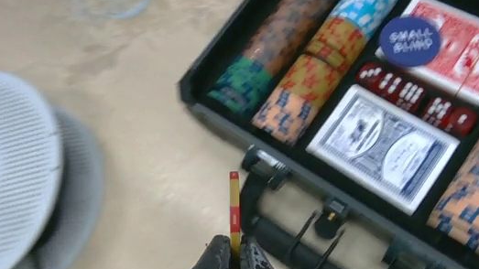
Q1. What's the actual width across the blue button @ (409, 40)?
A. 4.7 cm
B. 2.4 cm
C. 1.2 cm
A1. A

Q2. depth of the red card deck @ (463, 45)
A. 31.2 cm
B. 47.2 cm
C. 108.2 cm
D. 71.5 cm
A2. A

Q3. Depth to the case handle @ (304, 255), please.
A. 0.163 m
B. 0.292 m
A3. B

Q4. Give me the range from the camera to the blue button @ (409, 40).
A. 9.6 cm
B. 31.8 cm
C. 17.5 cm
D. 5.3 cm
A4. B

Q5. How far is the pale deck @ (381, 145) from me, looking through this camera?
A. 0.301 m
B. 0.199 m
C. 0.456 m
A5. A

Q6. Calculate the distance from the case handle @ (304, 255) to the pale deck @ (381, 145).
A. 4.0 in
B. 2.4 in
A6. A

